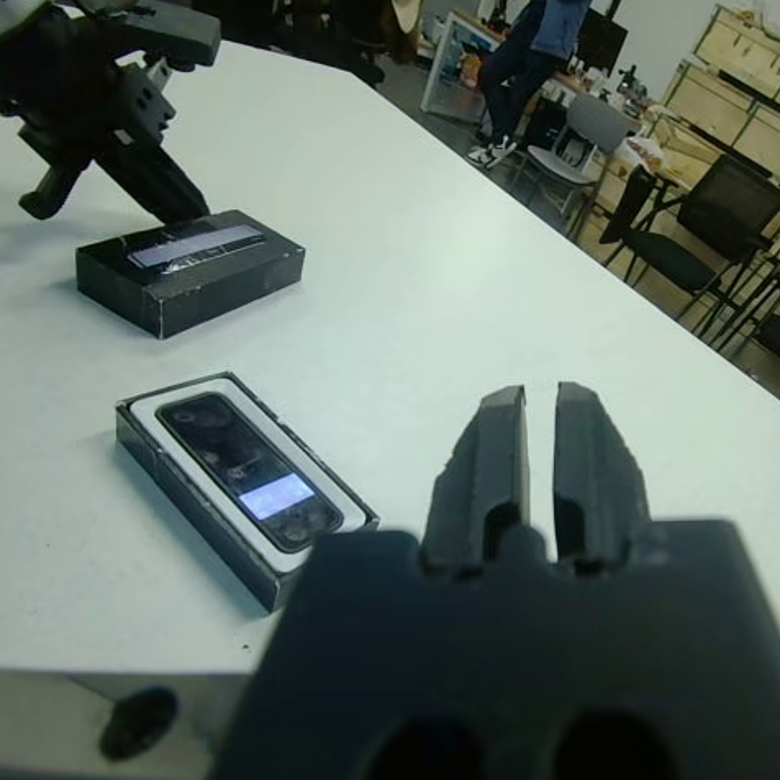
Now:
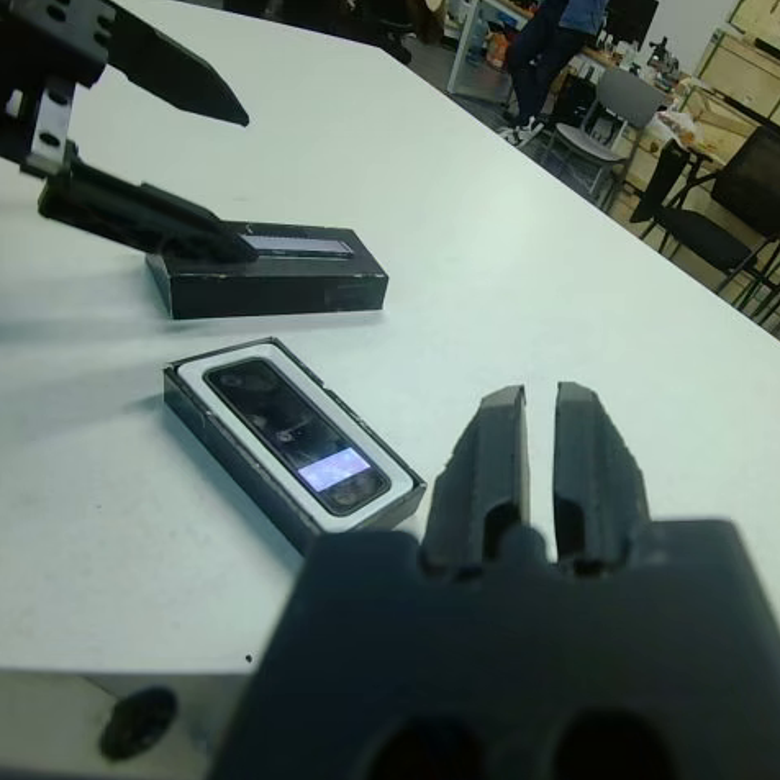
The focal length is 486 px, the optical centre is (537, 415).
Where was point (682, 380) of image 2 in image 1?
[639, 407]
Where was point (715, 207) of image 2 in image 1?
[681, 230]
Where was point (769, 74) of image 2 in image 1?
[732, 104]
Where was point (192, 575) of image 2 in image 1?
[140, 615]
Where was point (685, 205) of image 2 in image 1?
[653, 228]
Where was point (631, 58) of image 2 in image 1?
[601, 84]
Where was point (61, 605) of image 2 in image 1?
[11, 645]
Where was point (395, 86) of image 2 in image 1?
[364, 111]
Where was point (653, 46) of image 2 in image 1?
[622, 73]
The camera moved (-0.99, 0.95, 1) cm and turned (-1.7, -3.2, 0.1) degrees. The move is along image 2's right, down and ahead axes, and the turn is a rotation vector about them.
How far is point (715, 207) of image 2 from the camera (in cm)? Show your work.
Same point in image 1: (681, 230)
Lens distortion: small
With the camera's turn undone = (681, 230) rotated by (1.7, 3.2, -0.1) degrees = (713, 209)
Disparity in x = 713 - 715 = -2 px, too small to triangulate
Depth: about 258.5 cm
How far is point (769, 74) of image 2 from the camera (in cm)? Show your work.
Same point in image 1: (732, 104)
Lens distortion: small
With the camera's turn undone = (732, 104) rotated by (1.7, 3.2, -0.1) degrees = (768, 75)
Disparity in x = 768 - 769 = -1 px, too small to triangulate
Depth: about 255.3 cm
